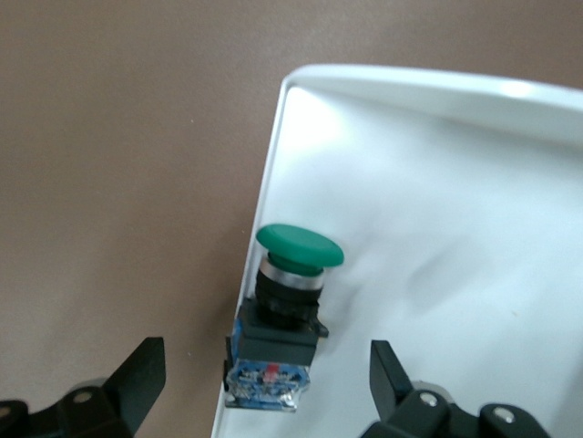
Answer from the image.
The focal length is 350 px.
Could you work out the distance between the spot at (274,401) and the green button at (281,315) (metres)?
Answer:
~0.048 metres
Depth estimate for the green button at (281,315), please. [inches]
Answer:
~6.4 inches
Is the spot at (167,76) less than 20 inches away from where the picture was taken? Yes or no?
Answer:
Yes
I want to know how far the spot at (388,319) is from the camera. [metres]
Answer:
~0.188 metres
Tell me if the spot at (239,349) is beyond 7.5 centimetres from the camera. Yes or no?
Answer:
Yes
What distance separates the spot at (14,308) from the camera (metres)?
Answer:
~0.276 metres
